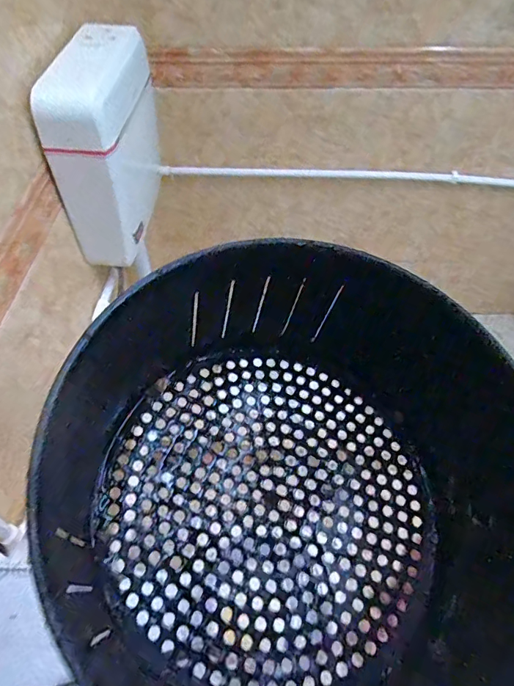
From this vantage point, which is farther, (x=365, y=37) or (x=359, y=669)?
(x=365, y=37)

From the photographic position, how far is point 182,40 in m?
1.042

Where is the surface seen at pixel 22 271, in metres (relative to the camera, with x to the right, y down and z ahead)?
(-0.381, -0.116, 0.749)

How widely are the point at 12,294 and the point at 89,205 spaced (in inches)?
9.32

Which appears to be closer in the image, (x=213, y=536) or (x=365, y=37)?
(x=213, y=536)

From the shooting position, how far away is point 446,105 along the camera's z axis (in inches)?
43.77

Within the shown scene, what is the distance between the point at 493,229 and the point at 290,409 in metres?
1.319

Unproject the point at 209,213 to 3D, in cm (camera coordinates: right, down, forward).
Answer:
(-14.4, -39.3, 139.6)

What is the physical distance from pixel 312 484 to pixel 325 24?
1.085 m

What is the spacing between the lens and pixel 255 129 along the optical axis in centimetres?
118.6

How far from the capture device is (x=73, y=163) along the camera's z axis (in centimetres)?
79.4

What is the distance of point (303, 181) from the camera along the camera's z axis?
1.264m

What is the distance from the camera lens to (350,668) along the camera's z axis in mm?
212

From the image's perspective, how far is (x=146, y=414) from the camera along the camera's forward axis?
252 mm

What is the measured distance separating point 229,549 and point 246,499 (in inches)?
1.00

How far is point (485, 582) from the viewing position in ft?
0.755

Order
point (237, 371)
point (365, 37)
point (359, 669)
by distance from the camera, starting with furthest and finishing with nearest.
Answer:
point (365, 37)
point (237, 371)
point (359, 669)

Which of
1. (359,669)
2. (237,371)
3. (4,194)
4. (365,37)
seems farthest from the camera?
(365,37)

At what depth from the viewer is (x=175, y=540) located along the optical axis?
8.93 inches

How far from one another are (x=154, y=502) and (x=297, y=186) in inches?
46.91

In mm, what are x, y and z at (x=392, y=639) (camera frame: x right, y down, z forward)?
(64, 139, 219)

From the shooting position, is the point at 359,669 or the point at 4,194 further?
the point at 4,194

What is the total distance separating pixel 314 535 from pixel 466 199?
1270 mm
